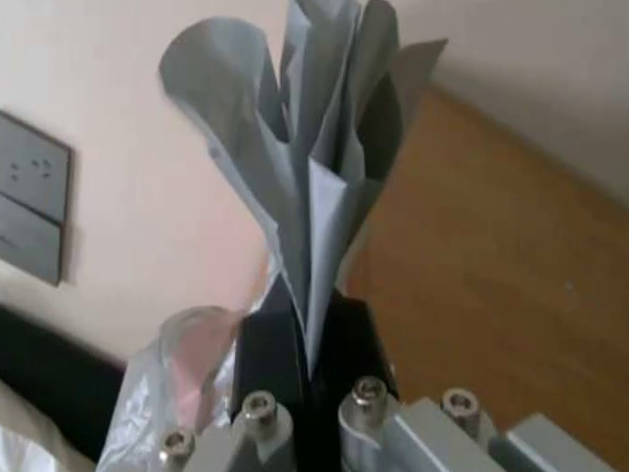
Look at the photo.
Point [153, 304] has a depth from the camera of 0.562 m.
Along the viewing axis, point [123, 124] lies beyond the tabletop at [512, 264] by 0.159 m.
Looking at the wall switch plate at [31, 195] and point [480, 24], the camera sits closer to point [480, 24].
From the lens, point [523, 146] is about 0.409 m away.
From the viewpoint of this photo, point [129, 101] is 0.436 m away.
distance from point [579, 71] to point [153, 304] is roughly 0.496 m
